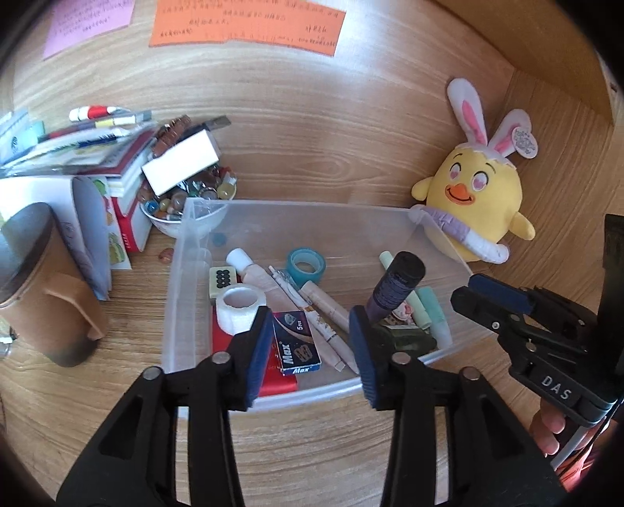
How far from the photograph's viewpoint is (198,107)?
8.40 inches

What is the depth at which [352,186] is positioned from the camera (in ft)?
1.15

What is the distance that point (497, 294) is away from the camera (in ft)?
0.44

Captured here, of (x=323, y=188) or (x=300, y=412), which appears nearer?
(x=300, y=412)

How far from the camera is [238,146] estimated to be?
0.863 ft

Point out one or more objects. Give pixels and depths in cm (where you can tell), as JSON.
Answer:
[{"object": "brown cup", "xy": [42, 288]}, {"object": "white tape roll", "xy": [240, 307]}, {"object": "clear plastic bin", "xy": [183, 281]}, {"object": "dark purple tube", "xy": [394, 288], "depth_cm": 16.3}, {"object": "teal tape roll", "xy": [306, 267], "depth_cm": 24.6}]

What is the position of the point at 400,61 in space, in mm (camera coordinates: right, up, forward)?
(113, 243, 217)

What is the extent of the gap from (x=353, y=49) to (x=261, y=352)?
306mm

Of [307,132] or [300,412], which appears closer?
[300,412]

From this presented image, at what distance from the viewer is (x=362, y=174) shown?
339 mm

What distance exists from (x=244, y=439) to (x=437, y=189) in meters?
0.38

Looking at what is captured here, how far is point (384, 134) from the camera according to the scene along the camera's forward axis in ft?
0.97

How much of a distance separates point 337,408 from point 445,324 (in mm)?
140

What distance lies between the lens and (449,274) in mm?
227

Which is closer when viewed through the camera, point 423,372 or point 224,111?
point 423,372

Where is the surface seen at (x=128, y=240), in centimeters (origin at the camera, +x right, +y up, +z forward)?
(-18.2, 1.2, 18.8)

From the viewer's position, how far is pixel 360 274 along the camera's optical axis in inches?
10.67

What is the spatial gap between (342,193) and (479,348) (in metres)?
0.29
